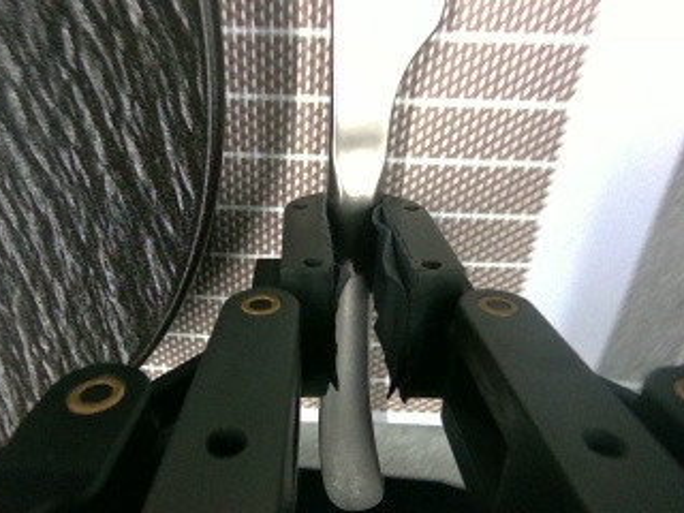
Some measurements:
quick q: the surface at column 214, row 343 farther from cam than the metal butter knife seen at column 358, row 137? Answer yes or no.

No.

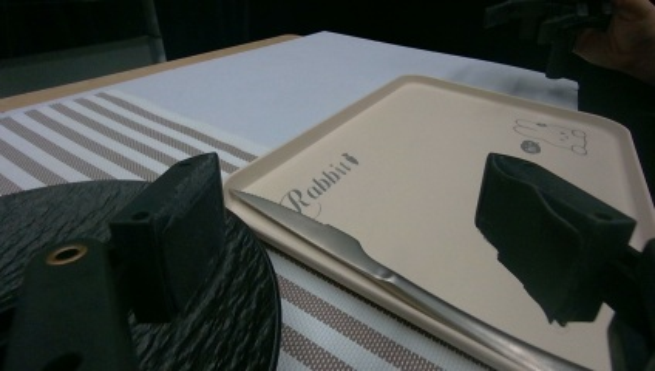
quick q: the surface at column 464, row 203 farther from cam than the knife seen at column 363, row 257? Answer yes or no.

Yes.

